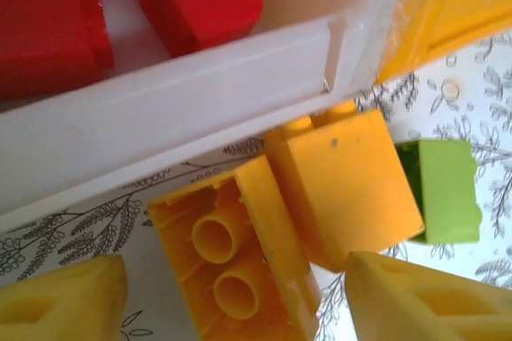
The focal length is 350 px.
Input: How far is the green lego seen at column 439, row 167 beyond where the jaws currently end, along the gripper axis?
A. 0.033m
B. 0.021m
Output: B
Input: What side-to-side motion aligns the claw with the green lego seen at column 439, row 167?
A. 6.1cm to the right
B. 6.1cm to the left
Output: A
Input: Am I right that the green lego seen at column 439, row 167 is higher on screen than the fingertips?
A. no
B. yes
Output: B
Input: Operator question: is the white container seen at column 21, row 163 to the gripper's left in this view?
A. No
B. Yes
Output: B
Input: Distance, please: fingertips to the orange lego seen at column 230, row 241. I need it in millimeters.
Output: 7mm
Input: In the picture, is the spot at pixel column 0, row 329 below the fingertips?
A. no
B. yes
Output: B
